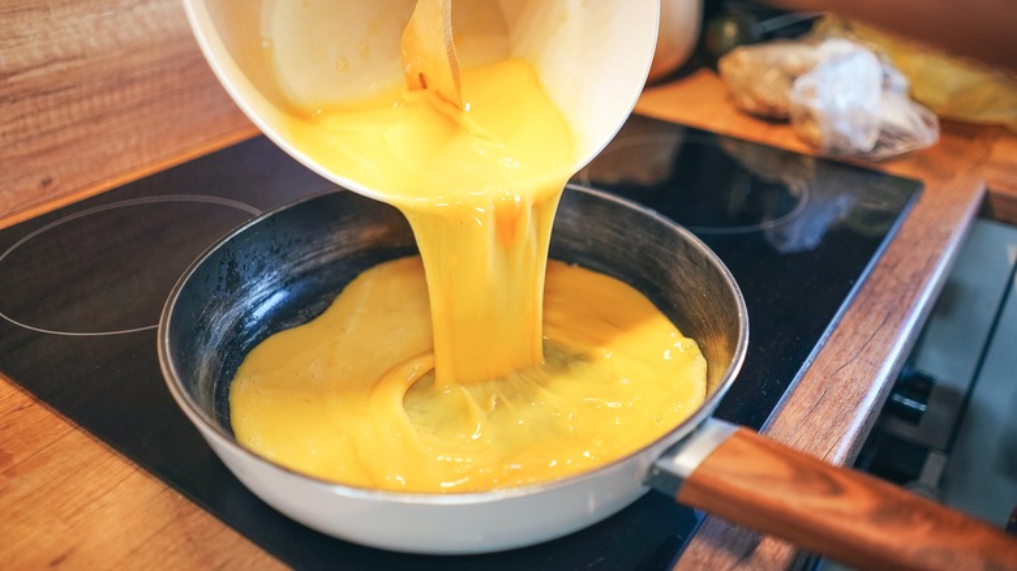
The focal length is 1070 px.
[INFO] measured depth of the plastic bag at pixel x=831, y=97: 0.785 metres
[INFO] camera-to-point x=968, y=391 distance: 0.775 metres
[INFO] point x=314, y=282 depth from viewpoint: 0.647 metres
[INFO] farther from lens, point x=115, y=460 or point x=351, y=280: point x=351, y=280
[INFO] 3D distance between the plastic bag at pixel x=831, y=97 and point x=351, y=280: 0.380 metres
